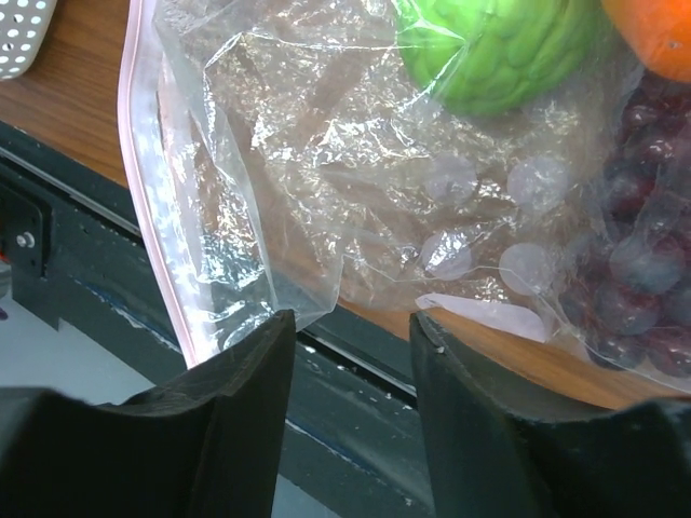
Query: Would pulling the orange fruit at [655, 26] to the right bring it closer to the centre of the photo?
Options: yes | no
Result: no
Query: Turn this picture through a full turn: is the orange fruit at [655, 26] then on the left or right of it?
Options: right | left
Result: right
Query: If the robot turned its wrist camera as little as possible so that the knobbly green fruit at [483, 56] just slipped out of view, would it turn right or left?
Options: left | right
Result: left
